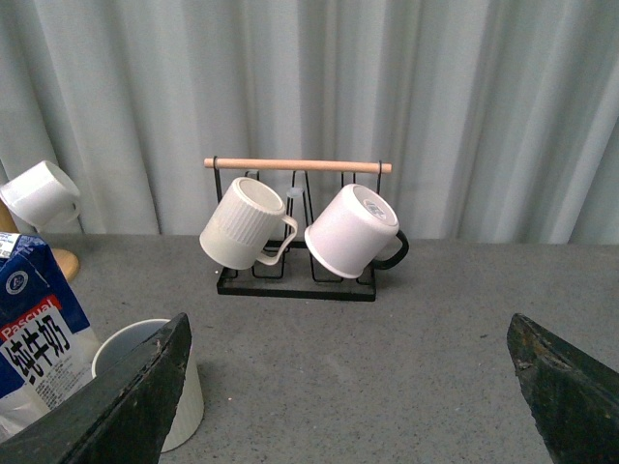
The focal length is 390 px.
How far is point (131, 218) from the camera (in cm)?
68.4
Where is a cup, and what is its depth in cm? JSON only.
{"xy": [358, 222], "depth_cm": 44.6}
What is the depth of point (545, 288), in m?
0.57
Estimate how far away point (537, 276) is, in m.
0.59
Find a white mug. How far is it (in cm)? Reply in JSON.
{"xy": [250, 210], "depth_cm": 45.9}
